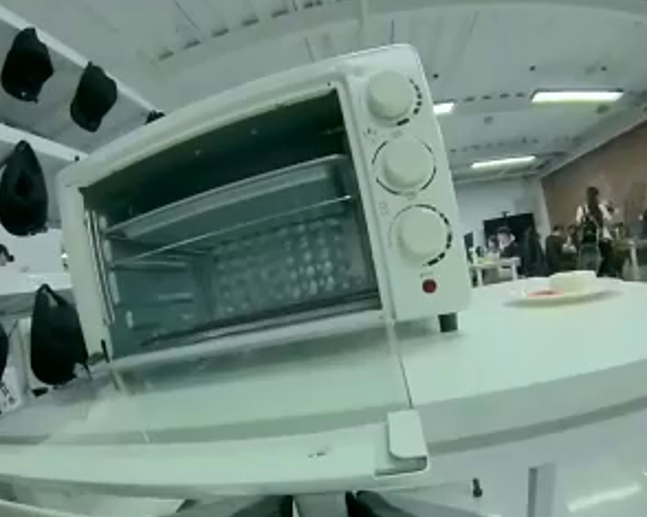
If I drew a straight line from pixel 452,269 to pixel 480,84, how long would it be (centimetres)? 449.9
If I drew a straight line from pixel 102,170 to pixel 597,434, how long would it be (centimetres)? 49.1
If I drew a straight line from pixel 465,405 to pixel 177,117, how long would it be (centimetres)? 35.6
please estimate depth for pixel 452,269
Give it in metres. 0.276
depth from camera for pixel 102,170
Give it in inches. 13.5
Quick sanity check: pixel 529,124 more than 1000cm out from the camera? no
